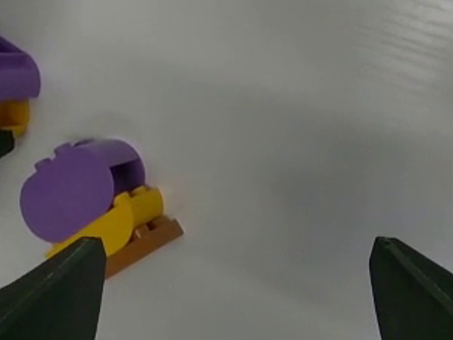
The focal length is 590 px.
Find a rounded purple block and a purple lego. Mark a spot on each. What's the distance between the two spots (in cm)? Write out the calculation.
Rounded purple block: pixel (72, 187), depth ~ 29.6 cm
Purple lego: pixel (2, 69), depth ~ 30.6 cm
Gap across the image ~ 7.3 cm
Depth gap = 30.6 - 29.6 = 1.0 cm
Distance = sqrt(gap across the image**2 + depth gap**2) = sqrt(7.3**2 + 1.0**2) = 7.4 cm
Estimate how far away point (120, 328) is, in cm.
33.8
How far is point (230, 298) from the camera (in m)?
0.310
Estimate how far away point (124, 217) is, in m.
0.289
